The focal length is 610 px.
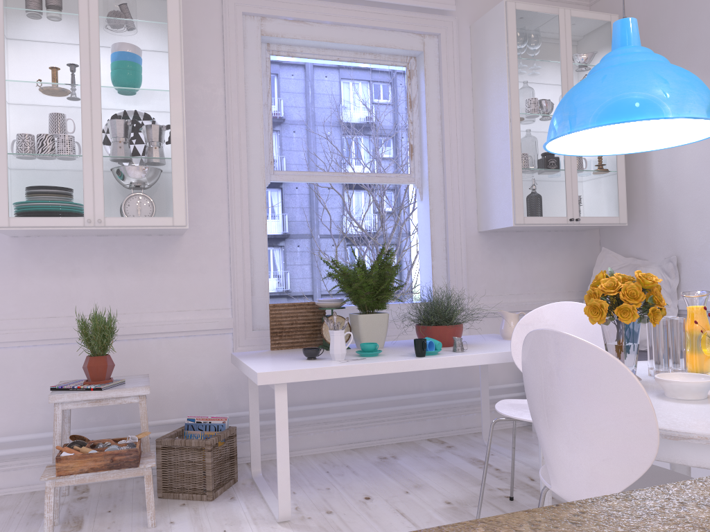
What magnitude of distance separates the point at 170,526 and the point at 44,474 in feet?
1.74

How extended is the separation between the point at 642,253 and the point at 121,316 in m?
3.09

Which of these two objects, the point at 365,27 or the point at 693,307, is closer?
the point at 693,307

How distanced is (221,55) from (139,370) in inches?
69.3

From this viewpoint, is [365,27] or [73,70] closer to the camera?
[73,70]

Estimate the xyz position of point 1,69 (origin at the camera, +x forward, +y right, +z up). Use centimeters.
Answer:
(267, -154, 85)

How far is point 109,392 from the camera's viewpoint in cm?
261

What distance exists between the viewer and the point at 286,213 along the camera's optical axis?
6893 millimetres

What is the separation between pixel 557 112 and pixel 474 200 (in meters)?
1.81

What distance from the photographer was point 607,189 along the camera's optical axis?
373cm

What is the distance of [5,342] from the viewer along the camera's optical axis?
9.78ft

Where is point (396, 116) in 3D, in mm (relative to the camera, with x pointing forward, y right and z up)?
(3881, 265, 948)

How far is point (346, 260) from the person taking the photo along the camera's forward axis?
711 centimetres

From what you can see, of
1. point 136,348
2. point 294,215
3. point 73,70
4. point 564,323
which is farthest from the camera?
point 294,215

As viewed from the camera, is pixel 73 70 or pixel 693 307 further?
pixel 73 70

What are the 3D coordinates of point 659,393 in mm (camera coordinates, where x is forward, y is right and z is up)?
(1675, 830, -349)

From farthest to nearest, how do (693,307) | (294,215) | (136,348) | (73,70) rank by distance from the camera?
(294,215) → (136,348) → (73,70) → (693,307)

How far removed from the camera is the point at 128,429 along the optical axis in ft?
10.2

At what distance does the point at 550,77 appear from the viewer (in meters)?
3.62

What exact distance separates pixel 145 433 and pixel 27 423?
84 cm

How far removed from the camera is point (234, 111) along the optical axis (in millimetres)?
3390

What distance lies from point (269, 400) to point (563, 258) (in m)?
2.13

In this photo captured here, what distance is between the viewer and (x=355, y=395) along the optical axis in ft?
11.8
